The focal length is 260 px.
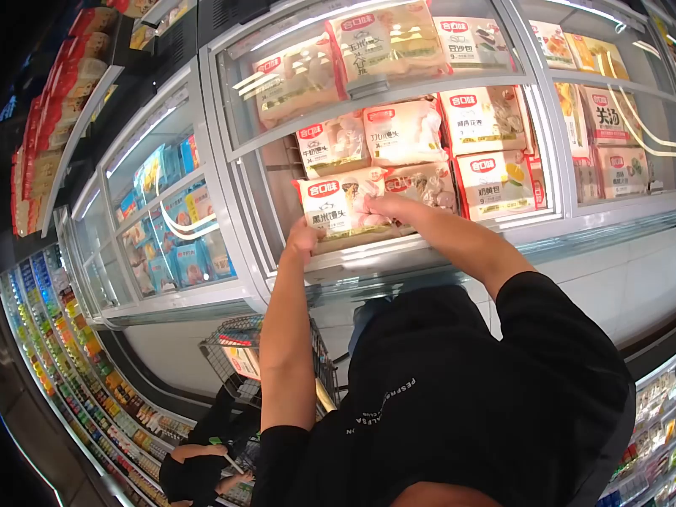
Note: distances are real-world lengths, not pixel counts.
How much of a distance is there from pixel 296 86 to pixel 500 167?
593 millimetres

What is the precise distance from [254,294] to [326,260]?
0.755ft

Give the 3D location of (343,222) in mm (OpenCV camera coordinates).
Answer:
(11, -73, 611)

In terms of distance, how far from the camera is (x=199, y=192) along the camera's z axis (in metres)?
1.017

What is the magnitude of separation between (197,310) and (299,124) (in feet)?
2.721

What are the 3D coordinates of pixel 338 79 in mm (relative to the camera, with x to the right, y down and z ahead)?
(-12, -424, 531)

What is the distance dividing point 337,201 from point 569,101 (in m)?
0.743

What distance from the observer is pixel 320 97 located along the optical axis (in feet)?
1.780

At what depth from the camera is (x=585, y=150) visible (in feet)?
1.455

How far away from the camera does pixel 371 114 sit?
2.185ft

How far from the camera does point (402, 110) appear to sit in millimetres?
628

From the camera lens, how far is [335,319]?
181.3 cm

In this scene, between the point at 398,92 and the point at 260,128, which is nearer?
the point at 398,92

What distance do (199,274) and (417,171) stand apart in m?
1.024

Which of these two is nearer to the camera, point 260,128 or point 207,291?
point 260,128

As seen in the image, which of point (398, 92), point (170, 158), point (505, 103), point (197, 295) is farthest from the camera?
point (170, 158)

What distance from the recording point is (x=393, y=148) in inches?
26.37

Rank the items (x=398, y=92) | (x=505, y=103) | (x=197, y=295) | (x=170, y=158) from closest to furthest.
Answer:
(x=398, y=92) → (x=505, y=103) → (x=197, y=295) → (x=170, y=158)

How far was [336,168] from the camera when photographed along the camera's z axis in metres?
0.756

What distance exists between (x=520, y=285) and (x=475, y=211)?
45.5cm

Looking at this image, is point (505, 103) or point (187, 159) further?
point (187, 159)

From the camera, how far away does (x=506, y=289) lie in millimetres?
278

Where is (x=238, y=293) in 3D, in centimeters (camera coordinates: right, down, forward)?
(-27.4, 10.6, 66.4)
